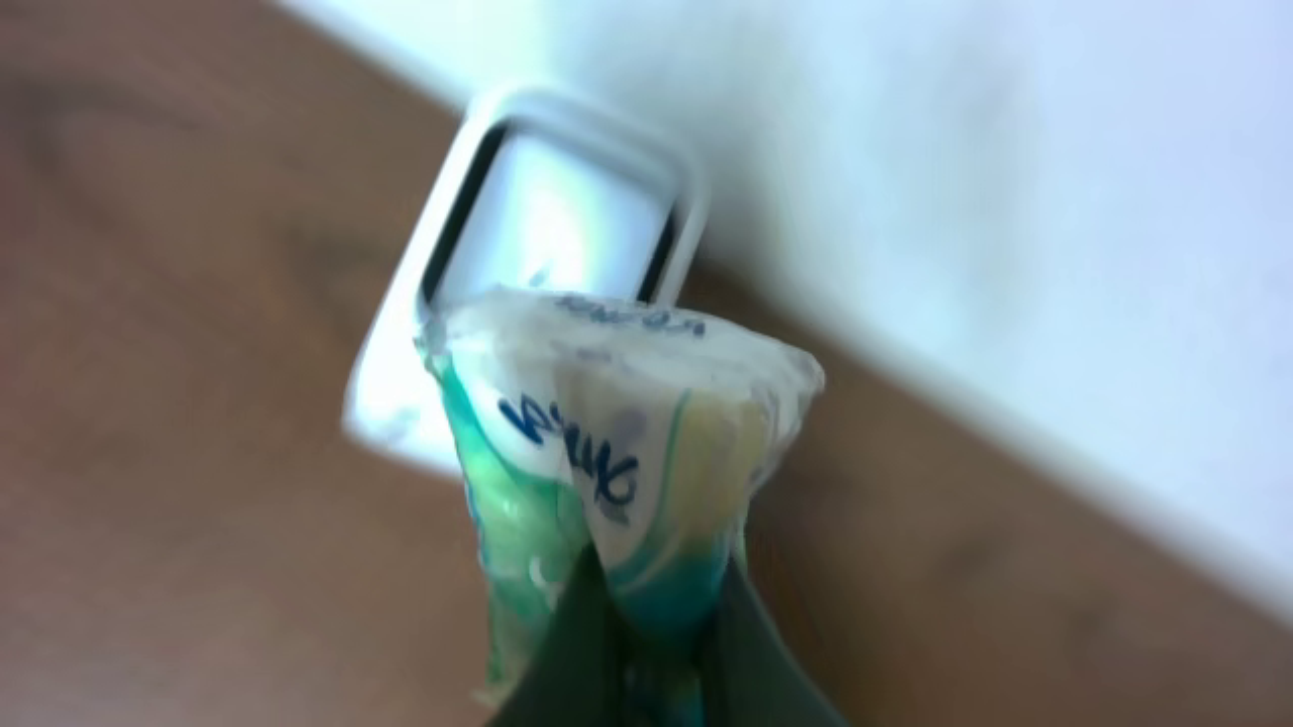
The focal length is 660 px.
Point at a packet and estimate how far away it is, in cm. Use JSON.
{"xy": [627, 404], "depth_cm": 7.7}
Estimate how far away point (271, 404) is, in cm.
24.9
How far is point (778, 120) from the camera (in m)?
0.24
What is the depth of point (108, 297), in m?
0.24
